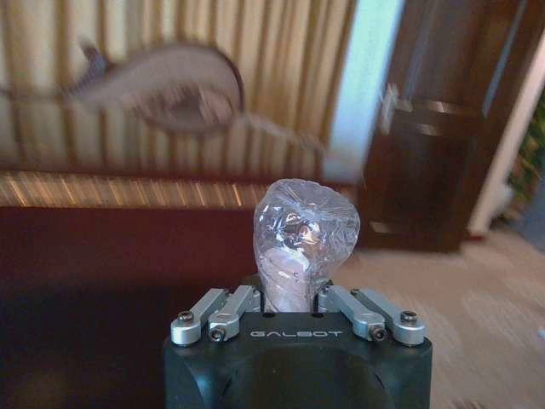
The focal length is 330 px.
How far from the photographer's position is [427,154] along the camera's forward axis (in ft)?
6.546

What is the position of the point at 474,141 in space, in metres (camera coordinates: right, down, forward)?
(1.249, -0.397, 2.003)

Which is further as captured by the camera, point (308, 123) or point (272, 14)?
point (308, 123)

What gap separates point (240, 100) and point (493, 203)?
2065mm

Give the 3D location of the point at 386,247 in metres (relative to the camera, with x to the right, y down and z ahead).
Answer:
(0.773, 0.270, 2.188)

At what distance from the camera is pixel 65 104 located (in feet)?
5.279

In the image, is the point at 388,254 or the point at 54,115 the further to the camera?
the point at 388,254

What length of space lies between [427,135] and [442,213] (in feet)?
1.776

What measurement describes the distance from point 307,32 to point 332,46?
251mm

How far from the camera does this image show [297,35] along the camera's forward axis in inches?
97.44

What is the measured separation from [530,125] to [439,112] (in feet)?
4.134

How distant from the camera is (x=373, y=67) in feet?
6.445

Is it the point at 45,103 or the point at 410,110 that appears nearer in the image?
the point at 45,103

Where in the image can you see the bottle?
(300, 243)

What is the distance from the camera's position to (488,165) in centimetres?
207.8

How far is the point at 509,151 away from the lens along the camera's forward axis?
7.779ft

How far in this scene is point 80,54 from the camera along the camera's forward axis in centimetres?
203.5

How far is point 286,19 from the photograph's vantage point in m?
2.431
